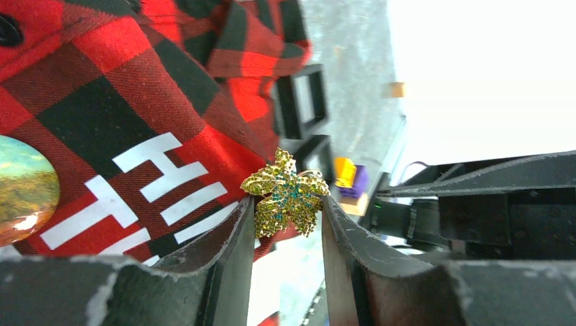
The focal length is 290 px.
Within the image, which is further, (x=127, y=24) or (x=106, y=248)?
(x=106, y=248)

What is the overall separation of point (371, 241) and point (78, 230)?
0.143m

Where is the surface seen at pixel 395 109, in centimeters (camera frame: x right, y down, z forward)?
(23.2, -12.3, 65.9)

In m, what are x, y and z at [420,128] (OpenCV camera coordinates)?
(0.322, -0.089, 0.740)

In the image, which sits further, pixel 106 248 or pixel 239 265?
pixel 106 248

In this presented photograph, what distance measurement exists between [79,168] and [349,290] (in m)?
0.136

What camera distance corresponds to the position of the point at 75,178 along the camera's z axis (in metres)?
0.137

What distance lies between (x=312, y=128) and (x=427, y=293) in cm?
32.2

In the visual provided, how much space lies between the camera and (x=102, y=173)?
0.140 metres

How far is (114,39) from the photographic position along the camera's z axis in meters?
0.124

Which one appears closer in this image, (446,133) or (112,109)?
(112,109)

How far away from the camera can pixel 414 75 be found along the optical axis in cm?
65.9

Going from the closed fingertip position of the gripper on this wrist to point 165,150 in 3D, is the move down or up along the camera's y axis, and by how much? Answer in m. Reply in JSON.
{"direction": "up", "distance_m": 0.025}

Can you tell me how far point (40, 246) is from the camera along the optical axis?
0.463 ft

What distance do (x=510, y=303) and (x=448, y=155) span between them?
0.816 meters

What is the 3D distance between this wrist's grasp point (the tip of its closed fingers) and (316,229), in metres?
0.259

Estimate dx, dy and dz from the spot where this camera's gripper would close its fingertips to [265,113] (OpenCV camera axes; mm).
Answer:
(-23, -65, 124)

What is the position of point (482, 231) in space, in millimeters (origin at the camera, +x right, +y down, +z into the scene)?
(140, 50, 214)

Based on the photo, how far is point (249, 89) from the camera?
25.2 cm

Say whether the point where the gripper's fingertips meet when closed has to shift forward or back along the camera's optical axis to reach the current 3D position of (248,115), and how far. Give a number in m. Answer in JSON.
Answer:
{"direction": "forward", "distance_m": 0.104}

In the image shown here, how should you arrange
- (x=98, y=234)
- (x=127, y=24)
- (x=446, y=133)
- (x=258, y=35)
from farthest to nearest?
1. (x=446, y=133)
2. (x=258, y=35)
3. (x=98, y=234)
4. (x=127, y=24)

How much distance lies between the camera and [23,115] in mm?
126

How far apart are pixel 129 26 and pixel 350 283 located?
13.6 centimetres

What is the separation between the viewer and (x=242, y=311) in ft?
0.312

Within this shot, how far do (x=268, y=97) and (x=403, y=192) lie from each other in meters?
0.157

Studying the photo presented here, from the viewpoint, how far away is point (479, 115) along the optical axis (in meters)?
0.648

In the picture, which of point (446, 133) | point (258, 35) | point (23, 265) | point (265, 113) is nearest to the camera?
point (23, 265)
